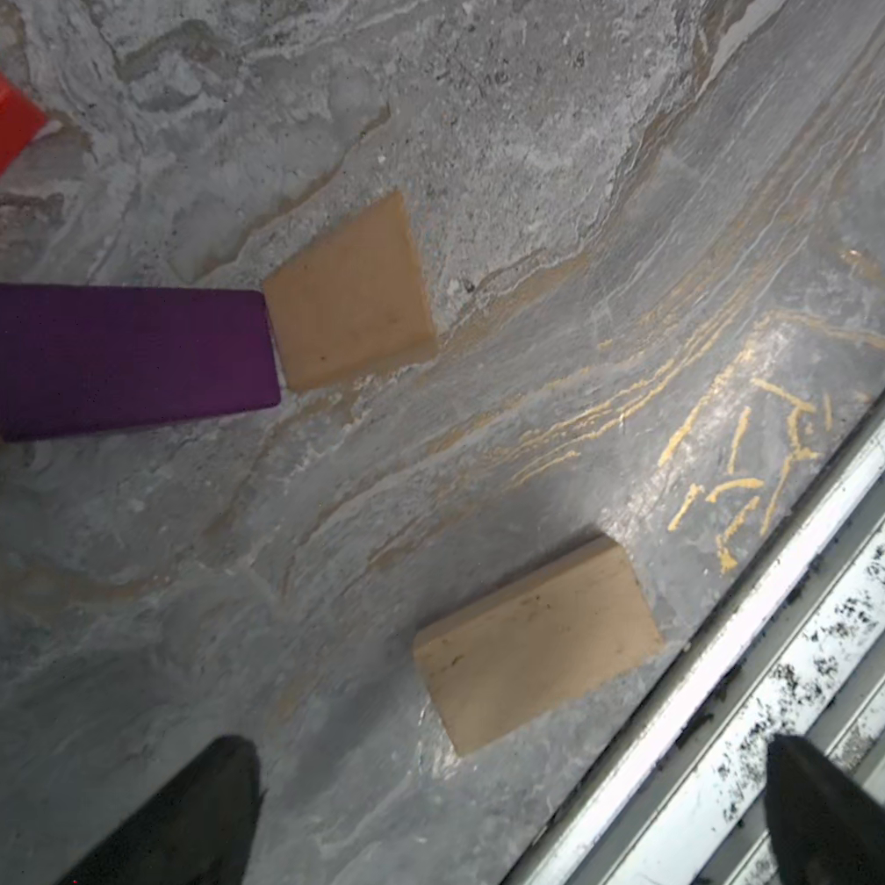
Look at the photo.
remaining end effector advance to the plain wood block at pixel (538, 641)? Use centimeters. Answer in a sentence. Depth-wise, along the approach, the plain wood block at pixel (538, 641) lies in front of the fingers by 5.1 cm.
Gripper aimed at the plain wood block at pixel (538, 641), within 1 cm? no
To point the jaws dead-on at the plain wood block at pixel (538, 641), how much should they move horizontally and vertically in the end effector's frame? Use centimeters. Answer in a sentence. It's 0.6 cm to the right and 2.3 cm down in the gripper's frame.
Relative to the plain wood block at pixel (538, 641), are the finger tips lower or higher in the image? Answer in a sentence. The finger tips are lower in the image.
